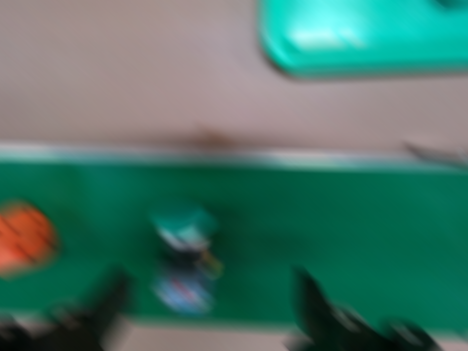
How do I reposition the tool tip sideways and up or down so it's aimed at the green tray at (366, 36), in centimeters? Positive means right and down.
[12.6, -17.1]

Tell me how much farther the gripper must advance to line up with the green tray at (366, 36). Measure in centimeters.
10.0

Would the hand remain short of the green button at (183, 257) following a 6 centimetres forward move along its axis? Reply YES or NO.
NO

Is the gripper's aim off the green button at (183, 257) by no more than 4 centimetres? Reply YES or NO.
YES

